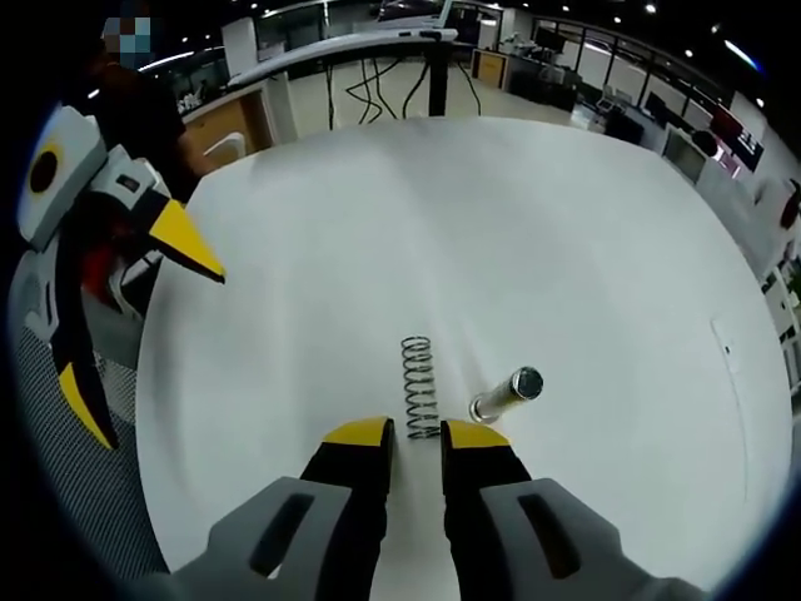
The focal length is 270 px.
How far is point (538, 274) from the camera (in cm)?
17.6
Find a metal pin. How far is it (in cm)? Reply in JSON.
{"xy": [521, 387], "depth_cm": 7.9}
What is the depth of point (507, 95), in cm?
319.1
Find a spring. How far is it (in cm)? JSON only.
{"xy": [416, 347], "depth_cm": 14.8}
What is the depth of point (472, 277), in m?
0.17
